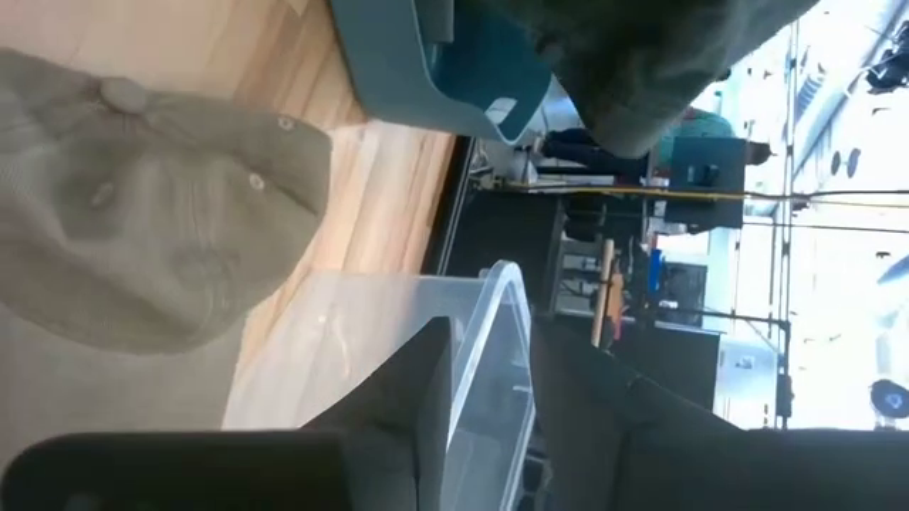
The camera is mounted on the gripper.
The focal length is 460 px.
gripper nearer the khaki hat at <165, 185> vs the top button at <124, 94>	khaki hat
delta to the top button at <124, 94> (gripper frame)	left 14.8 cm; up 5.3 cm; forward 10.8 cm
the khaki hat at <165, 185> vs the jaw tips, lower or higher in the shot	higher
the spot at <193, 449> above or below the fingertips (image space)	below
